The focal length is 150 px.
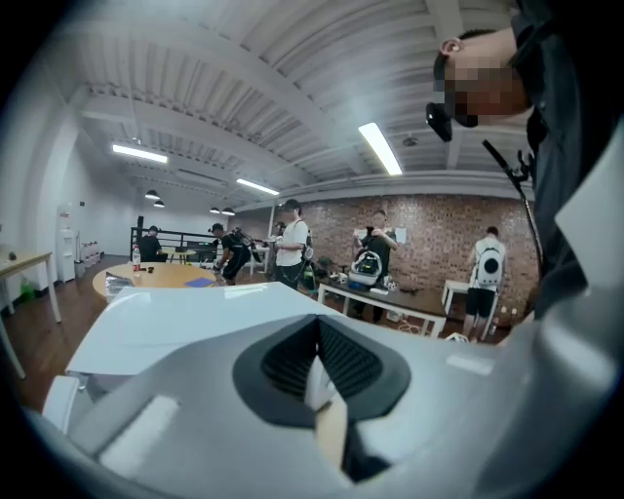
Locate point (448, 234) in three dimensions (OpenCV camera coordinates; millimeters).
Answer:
(2414, -173, 2067)

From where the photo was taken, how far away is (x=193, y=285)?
843mm

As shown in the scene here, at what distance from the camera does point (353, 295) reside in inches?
48.87

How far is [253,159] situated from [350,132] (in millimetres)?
1817

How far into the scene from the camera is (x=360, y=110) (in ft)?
4.871

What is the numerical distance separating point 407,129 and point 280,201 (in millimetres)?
4030

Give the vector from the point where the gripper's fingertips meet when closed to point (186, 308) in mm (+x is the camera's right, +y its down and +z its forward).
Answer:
(-254, 73, 113)

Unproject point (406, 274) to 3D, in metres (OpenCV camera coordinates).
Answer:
(1.758, 0.571, 2.485)

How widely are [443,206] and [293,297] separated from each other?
312.6 centimetres

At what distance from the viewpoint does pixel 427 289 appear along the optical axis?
1.361 m

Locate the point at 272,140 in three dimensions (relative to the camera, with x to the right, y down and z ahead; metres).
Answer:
(-0.744, -1.918, 2.359)

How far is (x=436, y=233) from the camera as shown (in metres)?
2.208

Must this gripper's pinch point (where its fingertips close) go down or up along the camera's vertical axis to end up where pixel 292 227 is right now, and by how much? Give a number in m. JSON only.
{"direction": "up", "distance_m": 0.252}

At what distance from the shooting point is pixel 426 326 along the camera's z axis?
4.127 feet

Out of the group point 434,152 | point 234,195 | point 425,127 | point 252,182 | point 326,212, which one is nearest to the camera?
point 425,127

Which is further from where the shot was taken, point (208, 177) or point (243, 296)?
point (208, 177)

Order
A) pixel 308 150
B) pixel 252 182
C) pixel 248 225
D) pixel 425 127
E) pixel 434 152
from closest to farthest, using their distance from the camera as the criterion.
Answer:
pixel 425 127 → pixel 434 152 → pixel 308 150 → pixel 252 182 → pixel 248 225

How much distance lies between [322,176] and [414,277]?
323.0 centimetres

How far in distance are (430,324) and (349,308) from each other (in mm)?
1362

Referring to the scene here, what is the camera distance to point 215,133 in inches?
74.03

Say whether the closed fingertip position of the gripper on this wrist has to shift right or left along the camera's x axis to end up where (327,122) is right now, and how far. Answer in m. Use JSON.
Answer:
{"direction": "right", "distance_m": 0.191}

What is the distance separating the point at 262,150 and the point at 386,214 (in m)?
2.831

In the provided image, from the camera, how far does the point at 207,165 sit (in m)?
3.199

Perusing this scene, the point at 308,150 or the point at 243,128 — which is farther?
the point at 308,150

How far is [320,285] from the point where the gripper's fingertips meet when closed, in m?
1.420

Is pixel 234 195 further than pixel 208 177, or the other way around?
pixel 234 195

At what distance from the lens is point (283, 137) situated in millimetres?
2270
